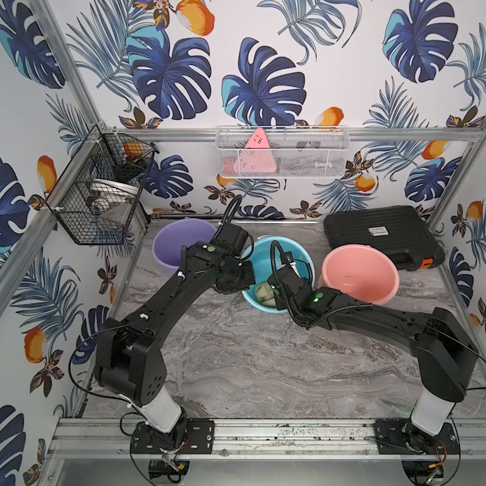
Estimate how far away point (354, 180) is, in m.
1.111
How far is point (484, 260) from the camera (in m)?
0.958
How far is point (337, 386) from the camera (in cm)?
84.3
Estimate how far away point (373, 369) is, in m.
0.875
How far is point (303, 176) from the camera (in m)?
0.938
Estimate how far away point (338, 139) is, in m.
0.943
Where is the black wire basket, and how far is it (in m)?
(96, 200), 0.850 m
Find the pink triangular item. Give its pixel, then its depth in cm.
(257, 158), 89.0 cm
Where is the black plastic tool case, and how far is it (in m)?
(403, 233), 1.115 m
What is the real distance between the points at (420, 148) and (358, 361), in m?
0.723
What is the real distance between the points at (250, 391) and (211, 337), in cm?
20.0
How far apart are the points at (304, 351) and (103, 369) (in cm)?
57.5
